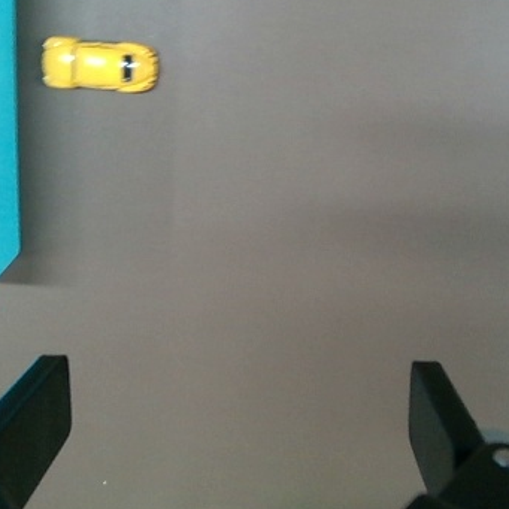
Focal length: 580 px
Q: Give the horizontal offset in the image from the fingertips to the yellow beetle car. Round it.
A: left by 0.18 metres
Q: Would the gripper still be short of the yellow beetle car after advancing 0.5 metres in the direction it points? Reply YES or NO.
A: NO
